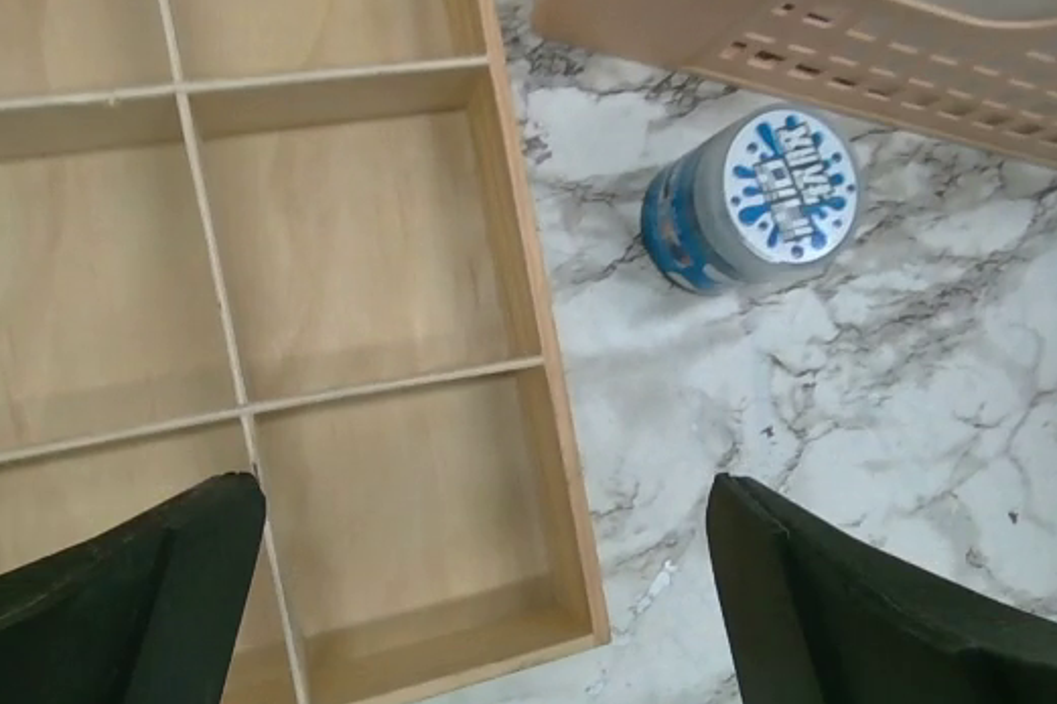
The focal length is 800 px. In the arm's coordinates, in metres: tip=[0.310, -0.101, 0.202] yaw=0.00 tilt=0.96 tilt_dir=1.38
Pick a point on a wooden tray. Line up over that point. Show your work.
Wooden tray: pixel (532, 305)
Spot straight below the gripper: (384, 468)
Error right in the image ≈ 0.049 m
Error up in the image ≈ 0.062 m
Image right, in the arm's axes = (cos(yaw), sin(yaw)) = (cos(0.00), sin(0.00)) = (1.000, 0.000)
Image up, in the arm's axes = (-sin(yaw), cos(yaw)) = (0.000, 1.000)
Move = error right × image right + error up × image up = 0.049 × (1.000, 0.000) + 0.062 × (0.000, 1.000) = (0.049, 0.062) m
New position = tip + move = (0.310, -0.101) + (0.049, 0.062) = (0.359, -0.039) m
Length of the move = √(0.049² + 0.062²) = 0.079 m
Lined up to begin with (within 0.02 m)? 0.079 ≥ 0.02, so no
